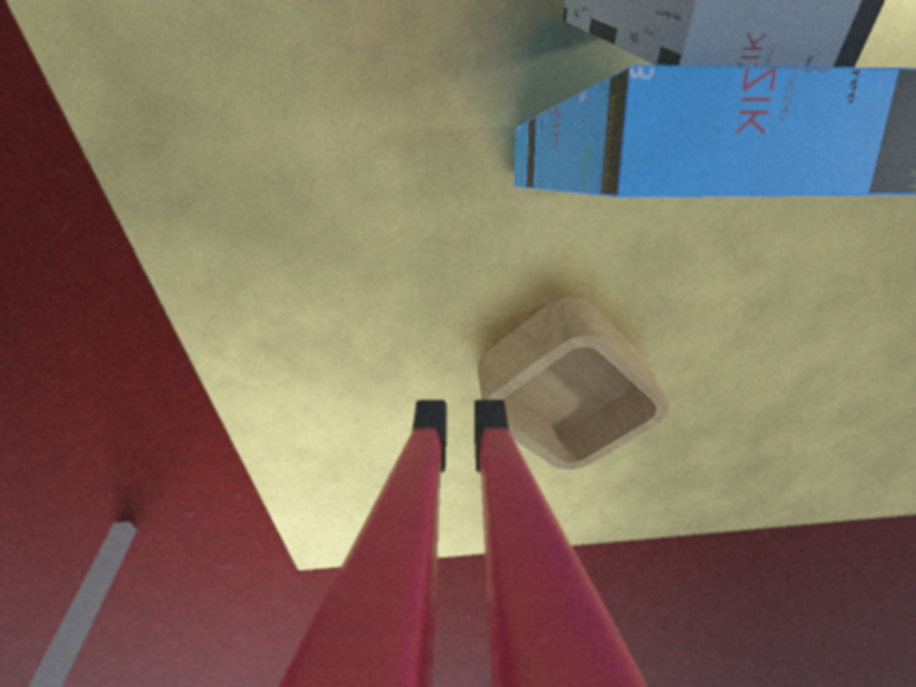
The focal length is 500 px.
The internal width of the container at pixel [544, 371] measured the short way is 7.3 centimeters.
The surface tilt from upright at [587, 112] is 0°.
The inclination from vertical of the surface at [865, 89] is 70°.
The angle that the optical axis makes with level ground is 51°.
